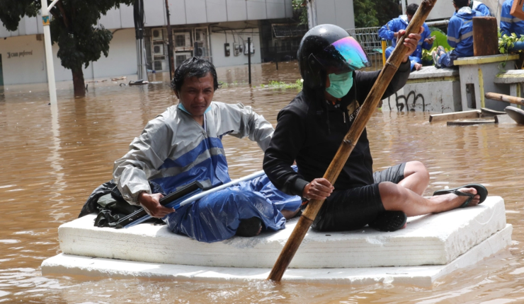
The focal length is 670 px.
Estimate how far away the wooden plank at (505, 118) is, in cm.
977.3
